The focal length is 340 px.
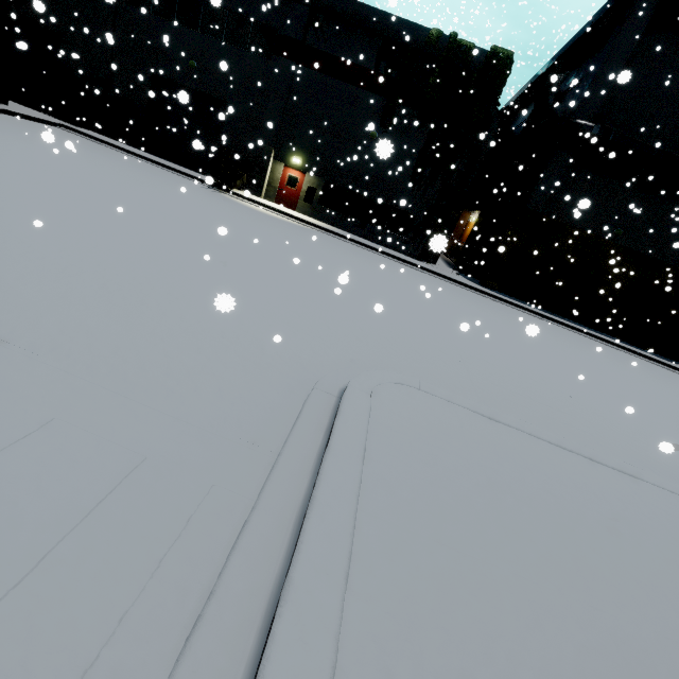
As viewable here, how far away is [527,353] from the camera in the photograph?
419 inches

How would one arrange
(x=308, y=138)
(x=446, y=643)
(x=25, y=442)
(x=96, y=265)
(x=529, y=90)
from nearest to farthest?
1. (x=446, y=643)
2. (x=25, y=442)
3. (x=96, y=265)
4. (x=308, y=138)
5. (x=529, y=90)

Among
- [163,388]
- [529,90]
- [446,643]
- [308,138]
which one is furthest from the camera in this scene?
[529,90]

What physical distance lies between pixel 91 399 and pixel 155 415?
572mm

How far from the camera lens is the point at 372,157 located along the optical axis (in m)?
20.1

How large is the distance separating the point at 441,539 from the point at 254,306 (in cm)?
490

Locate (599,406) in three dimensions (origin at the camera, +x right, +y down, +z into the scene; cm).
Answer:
(641, 166, 836)

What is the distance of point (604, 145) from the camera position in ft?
56.5

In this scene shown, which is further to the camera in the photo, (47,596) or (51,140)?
(51,140)

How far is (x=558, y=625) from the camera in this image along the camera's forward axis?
2.41 metres

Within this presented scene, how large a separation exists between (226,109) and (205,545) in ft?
80.2

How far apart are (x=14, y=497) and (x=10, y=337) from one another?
2.04 m

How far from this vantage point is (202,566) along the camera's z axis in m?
2.21

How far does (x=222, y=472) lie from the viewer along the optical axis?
289 cm

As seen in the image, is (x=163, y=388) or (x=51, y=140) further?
(x=51, y=140)

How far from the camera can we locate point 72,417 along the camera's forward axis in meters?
2.85

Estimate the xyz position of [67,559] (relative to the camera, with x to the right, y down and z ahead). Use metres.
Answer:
(-1.60, 1.29, 2.00)

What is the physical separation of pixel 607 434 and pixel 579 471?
3.23 metres

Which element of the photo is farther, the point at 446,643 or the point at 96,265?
the point at 96,265

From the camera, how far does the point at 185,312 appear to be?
5203 millimetres

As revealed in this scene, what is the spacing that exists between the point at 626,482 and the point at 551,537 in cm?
251

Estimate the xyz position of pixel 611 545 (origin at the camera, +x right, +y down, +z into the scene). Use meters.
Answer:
(2.74, 2.07, 3.41)

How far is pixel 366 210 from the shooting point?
21.3 metres
